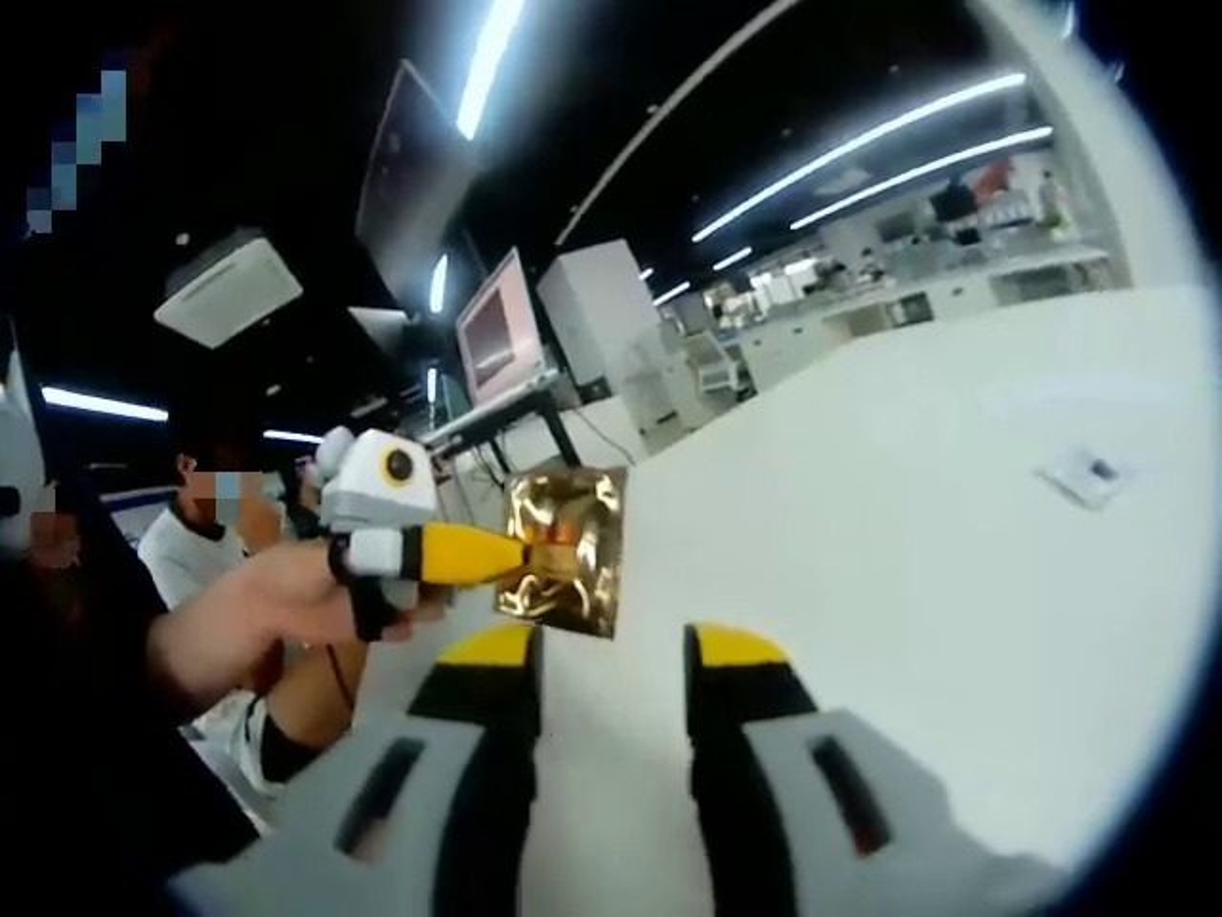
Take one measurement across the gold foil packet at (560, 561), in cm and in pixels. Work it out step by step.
Actual size ≈ 6.2 cm
Edge pixels: (554, 626), (569, 470)
Apparent size = sqrt((569 - 554)^2 + (626 - 470)^2) = 157 px
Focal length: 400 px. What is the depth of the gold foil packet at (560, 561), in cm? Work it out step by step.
Distance = focal length * actual size / apparent size = 400 * 6.2 / 157 = 15.8 cm
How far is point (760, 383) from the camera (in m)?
2.831
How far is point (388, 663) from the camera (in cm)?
28.4
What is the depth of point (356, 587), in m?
0.202
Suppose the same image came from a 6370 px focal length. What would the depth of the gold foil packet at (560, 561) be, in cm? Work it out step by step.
Distance = focal length * actual size / apparent size = 6370 * 6.2 / 157 = 251.6 cm
